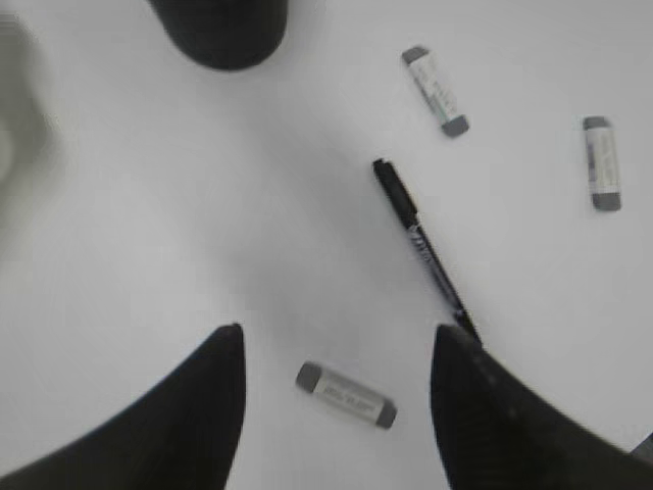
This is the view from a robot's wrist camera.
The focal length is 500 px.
Query: Left or right: where is the pen holder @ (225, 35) relative to the jaws? Reply in plain English.
Result: The pen holder is positioned to the gripper's left.
Query: What tool-frame translation puts the tip on the eraser @ (341, 392)? Reply in plain English.
Result: To bring the fingertips to the eraser @ (341, 392), the gripper must move 0.006 metres right, 0.136 metres down and 0.155 metres forward.
Query: In the end effector frame, what up/down move lines me up with the pen holder? Reply in plain English.
Result: Viewed through the wrist-mounted camera, the pen holder is displaced vertically from the gripper's boresight by 0.072 metres up.
Query: would 0.3 metres of forward travel leave the gripper short of the pen holder
Result: no
